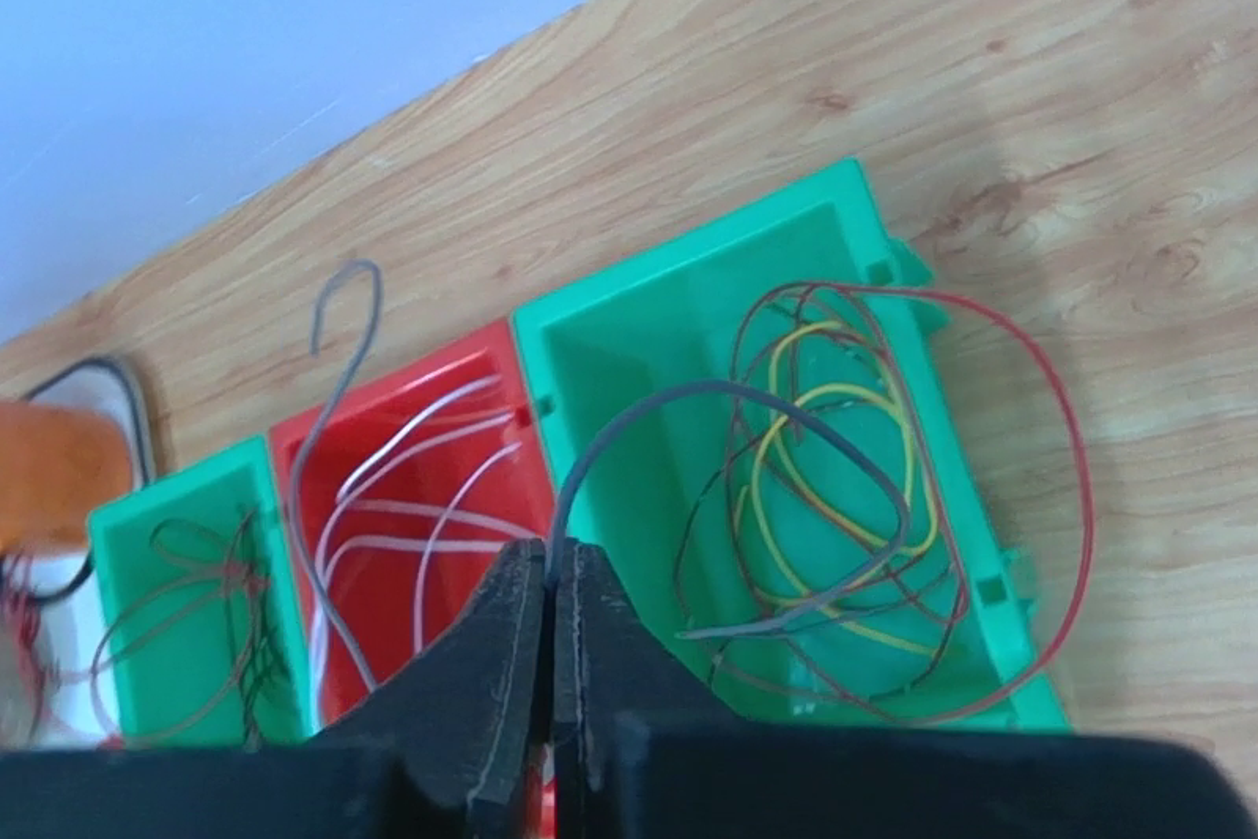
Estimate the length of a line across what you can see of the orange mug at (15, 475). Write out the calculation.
Real size ≈ 7.5 cm
Endpoints: (13, 549), (18, 402)
Size in pixels = √((18 - 13)² + (549 - 402)²) = 147 px
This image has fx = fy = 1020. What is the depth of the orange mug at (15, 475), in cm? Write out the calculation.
Distance from the camera = focal length · real size / size in pixels = 1020 · 7.5 / 147 = 52.0 cm
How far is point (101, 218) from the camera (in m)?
0.514
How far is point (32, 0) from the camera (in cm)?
35.5
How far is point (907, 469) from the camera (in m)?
0.327
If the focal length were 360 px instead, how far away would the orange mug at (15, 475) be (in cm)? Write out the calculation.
Distance from the camera = focal length · real size / size in pixels = 360 · 7.5 / 147 = 18.4 cm
